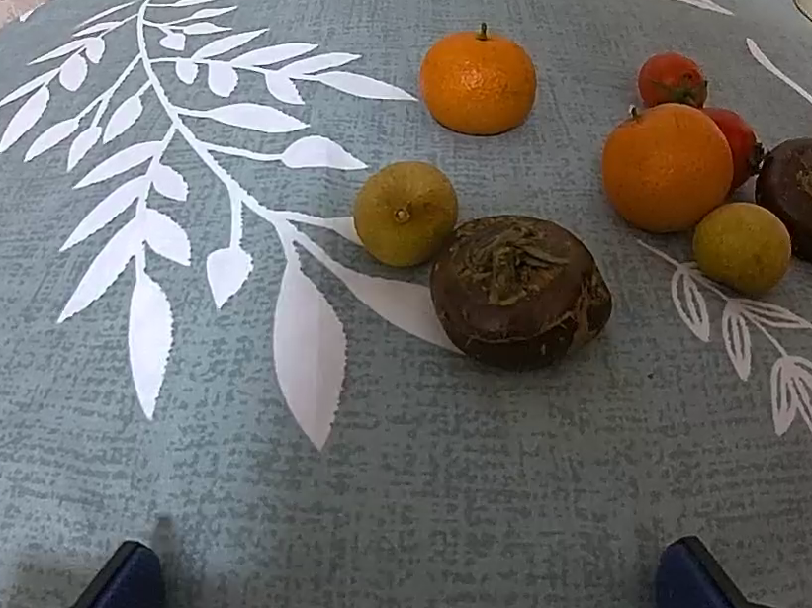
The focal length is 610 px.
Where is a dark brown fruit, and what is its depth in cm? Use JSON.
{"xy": [519, 292], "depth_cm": 12.7}
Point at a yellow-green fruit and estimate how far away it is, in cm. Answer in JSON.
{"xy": [406, 213], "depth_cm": 14.5}
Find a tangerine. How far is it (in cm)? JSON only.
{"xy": [478, 72], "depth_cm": 17.8}
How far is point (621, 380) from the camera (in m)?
0.137
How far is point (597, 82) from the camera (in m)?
0.220
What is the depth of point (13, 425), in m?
0.130
